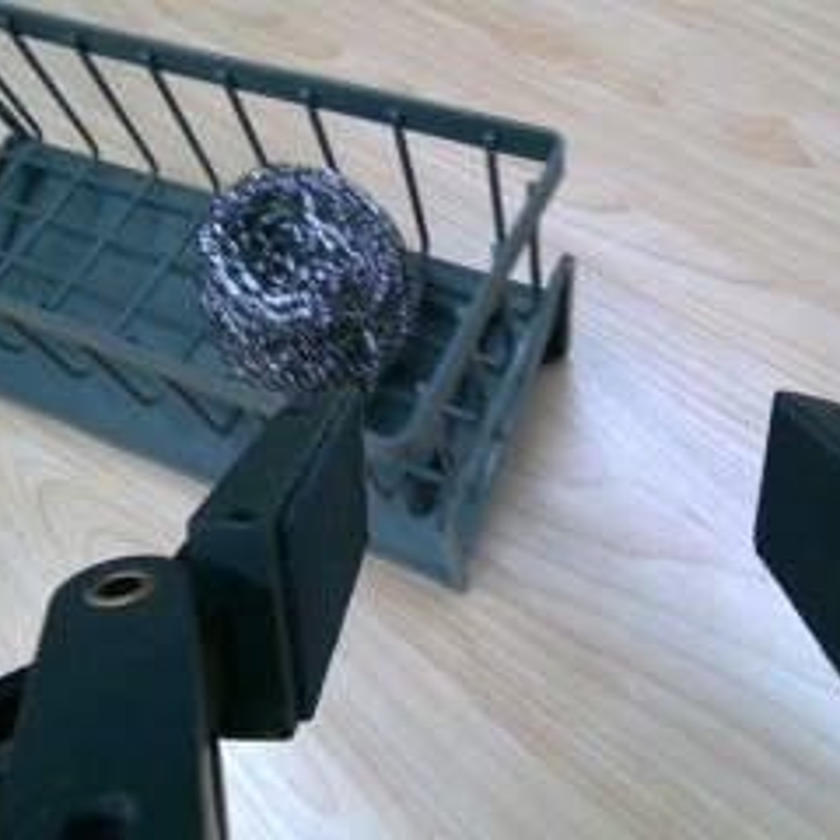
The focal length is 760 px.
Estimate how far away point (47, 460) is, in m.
0.273
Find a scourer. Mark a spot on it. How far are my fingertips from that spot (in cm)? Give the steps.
Where the fingertips would meet: at (563, 463), depth ≈ 11.2 cm
Scourer: at (306, 285), depth ≈ 18.2 cm
Forward = object depth - fingertip depth = 18.2 - 11.2 = 7.0 cm
Right of the fingertips ≈ -5.6 cm
Down from the fingertips ≈ -3.9 cm
Straight-line distance = sqrt(forward^2 + right^2 + down^2) = sqrt(7.0^2 + (-5.6)^2 + (-3.9)^2) = 9.8 cm
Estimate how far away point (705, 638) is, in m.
0.229
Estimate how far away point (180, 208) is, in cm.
27.2
